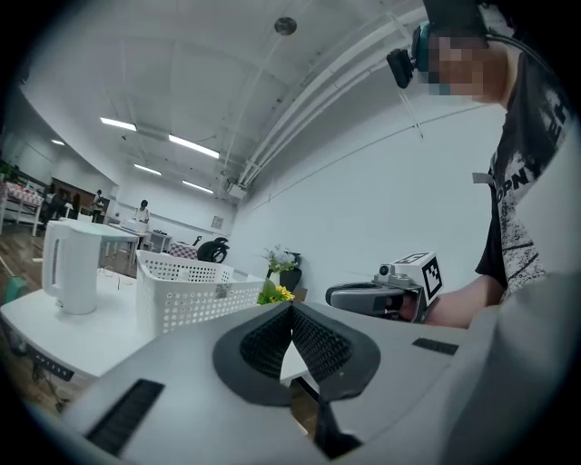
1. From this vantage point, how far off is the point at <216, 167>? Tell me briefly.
In camera coordinates, the point at <216, 167> has a depth of 415.3 centimeters.
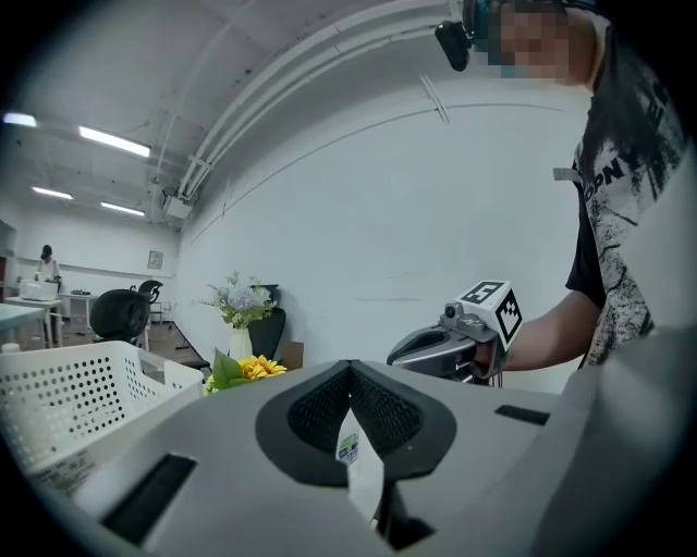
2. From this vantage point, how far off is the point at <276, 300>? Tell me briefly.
In camera coordinates, the point at <276, 300> has a depth of 108.6 centimeters.
